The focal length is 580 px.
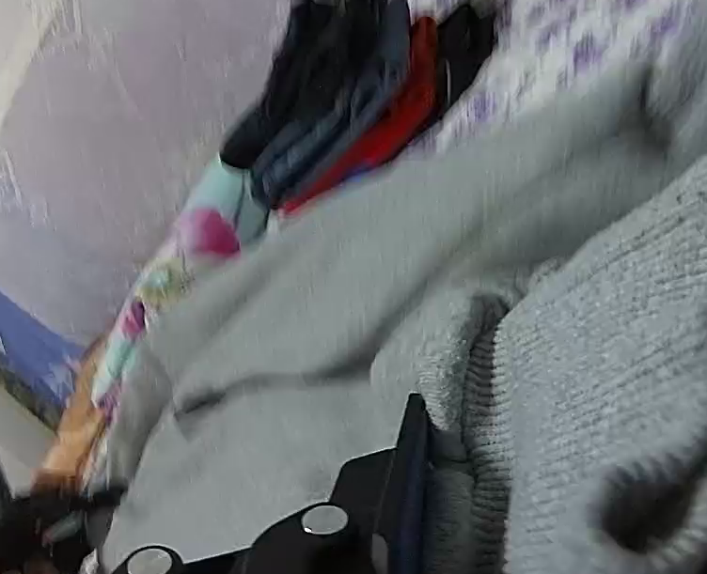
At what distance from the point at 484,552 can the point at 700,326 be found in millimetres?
53

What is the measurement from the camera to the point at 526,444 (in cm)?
9.2

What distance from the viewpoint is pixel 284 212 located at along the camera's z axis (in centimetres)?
61.5

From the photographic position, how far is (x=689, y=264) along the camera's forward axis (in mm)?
72

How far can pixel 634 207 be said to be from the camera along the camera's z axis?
120 millimetres

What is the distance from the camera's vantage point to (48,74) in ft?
3.383

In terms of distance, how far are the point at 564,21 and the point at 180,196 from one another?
92.9 cm

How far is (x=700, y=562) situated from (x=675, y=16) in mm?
274

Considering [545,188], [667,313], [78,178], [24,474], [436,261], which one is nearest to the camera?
[667,313]

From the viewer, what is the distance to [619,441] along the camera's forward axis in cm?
7.3

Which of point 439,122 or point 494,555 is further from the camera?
point 439,122

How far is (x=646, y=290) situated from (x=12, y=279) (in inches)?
64.09

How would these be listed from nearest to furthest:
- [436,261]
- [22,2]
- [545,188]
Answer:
1. [545,188]
2. [436,261]
3. [22,2]

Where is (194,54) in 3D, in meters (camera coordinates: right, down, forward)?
(-0.301, -0.402, 0.951)

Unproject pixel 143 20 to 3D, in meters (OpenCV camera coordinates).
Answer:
(-0.406, -0.468, 0.928)

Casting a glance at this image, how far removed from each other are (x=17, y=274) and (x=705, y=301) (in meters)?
1.613

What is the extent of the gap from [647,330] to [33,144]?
1.345 meters

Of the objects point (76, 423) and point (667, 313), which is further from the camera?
point (76, 423)

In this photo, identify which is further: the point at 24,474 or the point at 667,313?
the point at 24,474

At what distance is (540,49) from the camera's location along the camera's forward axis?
37.4 cm

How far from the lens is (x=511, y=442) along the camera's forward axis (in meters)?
0.100

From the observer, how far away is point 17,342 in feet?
5.649

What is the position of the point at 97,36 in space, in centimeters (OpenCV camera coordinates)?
(-51.7, -46.1, 96.4)
